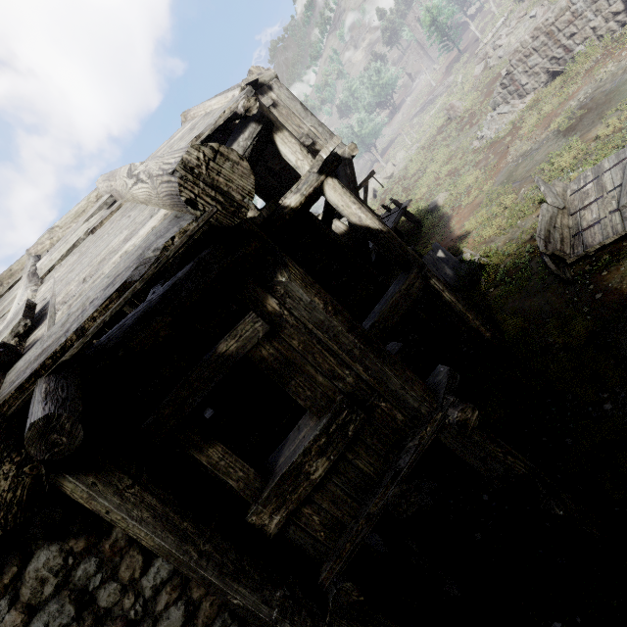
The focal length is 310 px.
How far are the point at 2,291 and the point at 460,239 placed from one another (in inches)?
558

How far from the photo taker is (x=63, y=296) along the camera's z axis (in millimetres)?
3068

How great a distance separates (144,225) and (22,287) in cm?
284

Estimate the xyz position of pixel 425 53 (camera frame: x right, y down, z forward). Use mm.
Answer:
(25785, -59789, 72062)

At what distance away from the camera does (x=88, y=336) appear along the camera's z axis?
1968mm

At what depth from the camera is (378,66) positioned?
3127 inches

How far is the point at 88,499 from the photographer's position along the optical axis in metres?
2.32

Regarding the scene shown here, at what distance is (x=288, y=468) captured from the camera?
9.37ft

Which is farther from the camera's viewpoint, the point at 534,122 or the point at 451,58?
the point at 451,58

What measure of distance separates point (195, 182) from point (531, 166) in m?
14.1

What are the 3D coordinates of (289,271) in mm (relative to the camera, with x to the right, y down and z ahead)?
(-227, -394, 2963)

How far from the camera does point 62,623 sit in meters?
2.37

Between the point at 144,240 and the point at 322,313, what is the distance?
163 cm

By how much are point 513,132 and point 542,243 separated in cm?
1343

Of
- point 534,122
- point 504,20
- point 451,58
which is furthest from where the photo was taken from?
point 451,58

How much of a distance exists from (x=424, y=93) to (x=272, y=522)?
263 ft

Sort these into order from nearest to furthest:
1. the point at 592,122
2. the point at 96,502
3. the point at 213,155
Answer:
the point at 213,155
the point at 96,502
the point at 592,122

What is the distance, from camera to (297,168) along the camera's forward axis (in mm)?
5785

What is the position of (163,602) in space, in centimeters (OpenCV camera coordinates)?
(-121, 232, 253)

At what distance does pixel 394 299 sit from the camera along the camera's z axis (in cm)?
598

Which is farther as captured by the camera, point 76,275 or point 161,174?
point 76,275

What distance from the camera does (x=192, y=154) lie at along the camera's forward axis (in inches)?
82.0

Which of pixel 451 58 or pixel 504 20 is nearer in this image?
pixel 504 20
